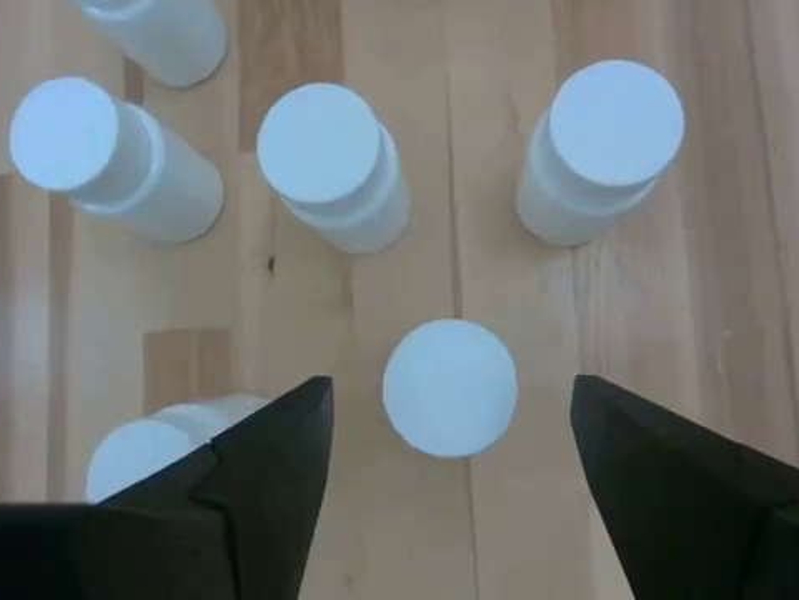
Measure the width of the standing bottle from the image. Tell me briefly.

Something like 3.5 centimetres.

What's the distance to the standing bottle from the camera position? Tell me briefly.

14.2 centimetres, roughly.

